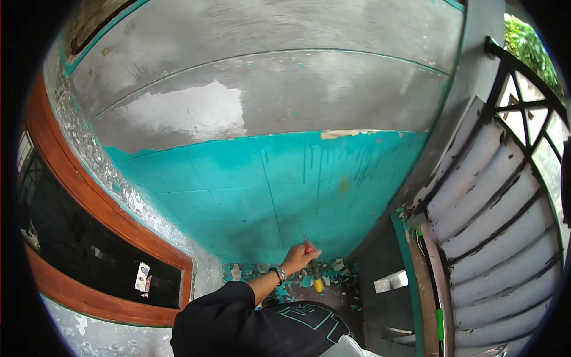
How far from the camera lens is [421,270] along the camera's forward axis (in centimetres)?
53.0

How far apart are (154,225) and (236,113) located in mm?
694

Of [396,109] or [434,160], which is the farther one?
[434,160]

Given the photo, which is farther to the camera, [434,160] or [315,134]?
[434,160]

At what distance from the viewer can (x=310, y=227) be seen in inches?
34.27

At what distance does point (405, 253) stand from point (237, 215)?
73.5cm

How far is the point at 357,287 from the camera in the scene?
4.153 ft

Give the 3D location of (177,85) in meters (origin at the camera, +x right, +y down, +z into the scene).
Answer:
(-0.250, -0.200, 0.288)

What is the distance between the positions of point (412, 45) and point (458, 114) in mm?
282

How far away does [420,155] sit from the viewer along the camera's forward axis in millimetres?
505

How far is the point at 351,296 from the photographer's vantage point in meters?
1.23

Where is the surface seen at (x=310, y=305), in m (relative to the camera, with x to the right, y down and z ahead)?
(0.039, 0.317, 0.381)

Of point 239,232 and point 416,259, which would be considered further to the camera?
point 239,232

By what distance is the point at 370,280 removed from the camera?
1062 millimetres

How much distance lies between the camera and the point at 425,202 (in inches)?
23.63

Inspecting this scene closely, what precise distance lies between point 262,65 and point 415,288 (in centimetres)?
88.2

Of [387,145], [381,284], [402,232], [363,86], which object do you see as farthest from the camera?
[381,284]

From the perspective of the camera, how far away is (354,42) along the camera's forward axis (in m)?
0.26

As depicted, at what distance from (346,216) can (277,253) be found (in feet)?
2.04

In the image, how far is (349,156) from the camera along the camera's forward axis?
509 mm

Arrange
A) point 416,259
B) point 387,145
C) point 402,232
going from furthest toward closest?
point 402,232 > point 416,259 > point 387,145

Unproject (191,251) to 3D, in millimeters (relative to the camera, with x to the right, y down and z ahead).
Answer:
(-646, 443, 939)

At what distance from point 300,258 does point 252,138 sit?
1.261 ft
